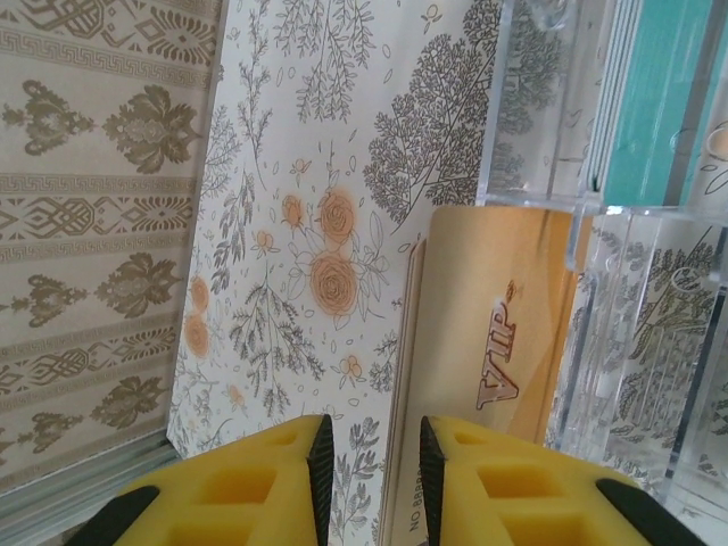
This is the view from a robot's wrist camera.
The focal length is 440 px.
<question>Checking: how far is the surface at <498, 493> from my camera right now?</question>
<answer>The surface at <498, 493> sits about 7.1 cm away.</answer>
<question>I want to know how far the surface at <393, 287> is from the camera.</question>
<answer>Close to 24.6 cm.</answer>
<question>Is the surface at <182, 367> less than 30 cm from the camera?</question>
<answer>no</answer>
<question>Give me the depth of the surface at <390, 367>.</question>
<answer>I'd estimate 25.5 cm.</answer>
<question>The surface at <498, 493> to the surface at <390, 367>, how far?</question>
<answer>Around 18.5 cm, point to point.</answer>
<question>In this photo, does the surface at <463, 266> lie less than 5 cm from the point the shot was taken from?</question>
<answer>no</answer>
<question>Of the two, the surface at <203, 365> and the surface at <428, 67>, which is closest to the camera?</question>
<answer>The surface at <428, 67>.</answer>
